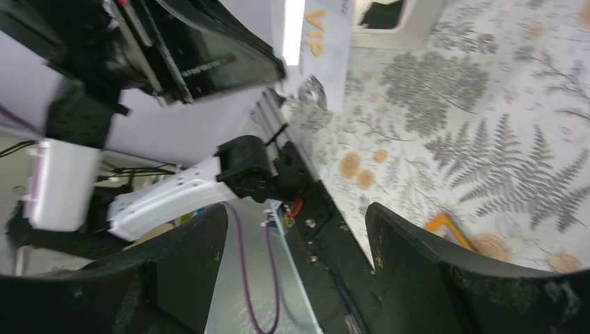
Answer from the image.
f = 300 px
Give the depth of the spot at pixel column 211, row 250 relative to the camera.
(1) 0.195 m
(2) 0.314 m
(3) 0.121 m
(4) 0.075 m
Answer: 3
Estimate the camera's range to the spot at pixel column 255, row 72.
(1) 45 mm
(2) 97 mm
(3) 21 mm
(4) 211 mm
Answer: 4
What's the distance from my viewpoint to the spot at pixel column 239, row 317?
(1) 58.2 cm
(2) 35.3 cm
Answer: 1
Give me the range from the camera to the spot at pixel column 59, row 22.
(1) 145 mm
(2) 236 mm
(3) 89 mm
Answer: 2
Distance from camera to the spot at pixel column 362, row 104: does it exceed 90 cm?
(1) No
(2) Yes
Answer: 1
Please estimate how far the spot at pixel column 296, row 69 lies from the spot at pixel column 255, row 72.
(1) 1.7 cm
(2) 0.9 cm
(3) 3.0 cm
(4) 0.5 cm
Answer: 3
